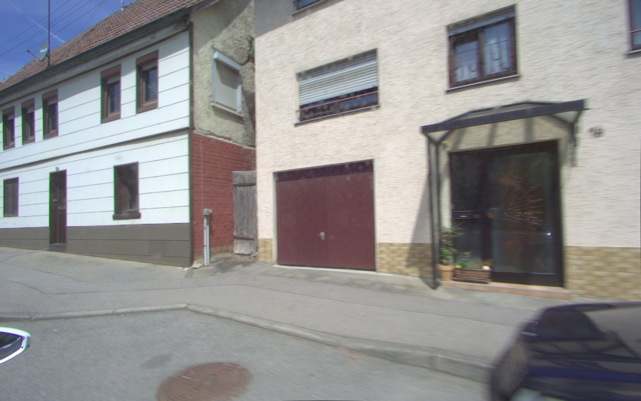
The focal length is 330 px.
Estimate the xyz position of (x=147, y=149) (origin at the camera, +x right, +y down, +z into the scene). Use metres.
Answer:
(-4.12, -1.30, 7.77)

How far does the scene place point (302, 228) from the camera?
23.5 ft

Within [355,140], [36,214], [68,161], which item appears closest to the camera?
[355,140]

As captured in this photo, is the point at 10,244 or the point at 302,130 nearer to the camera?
the point at 302,130

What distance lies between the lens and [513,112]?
13.6 ft

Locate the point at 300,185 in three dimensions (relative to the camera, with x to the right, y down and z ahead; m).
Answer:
(-0.44, -0.44, 7.21)

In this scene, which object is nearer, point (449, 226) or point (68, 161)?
point (449, 226)

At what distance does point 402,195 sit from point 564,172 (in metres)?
2.37

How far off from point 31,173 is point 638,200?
1489cm

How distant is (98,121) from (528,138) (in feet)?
32.9

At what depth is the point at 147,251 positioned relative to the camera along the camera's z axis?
7.67 metres

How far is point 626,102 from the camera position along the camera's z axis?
14.4 feet

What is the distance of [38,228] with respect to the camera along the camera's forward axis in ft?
33.4

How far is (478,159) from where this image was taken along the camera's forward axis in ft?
17.3

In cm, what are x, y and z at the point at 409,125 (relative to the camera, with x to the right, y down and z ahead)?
(158, -139, 585)

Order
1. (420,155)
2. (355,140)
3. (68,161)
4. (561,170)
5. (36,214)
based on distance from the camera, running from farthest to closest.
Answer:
1. (36,214)
2. (68,161)
3. (355,140)
4. (420,155)
5. (561,170)

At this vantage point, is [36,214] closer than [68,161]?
No

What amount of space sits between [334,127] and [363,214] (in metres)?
1.79

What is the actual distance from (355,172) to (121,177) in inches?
241

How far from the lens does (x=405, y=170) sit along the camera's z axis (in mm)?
5902

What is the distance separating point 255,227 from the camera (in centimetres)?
775

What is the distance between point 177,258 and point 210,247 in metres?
0.71

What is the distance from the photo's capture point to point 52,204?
987cm
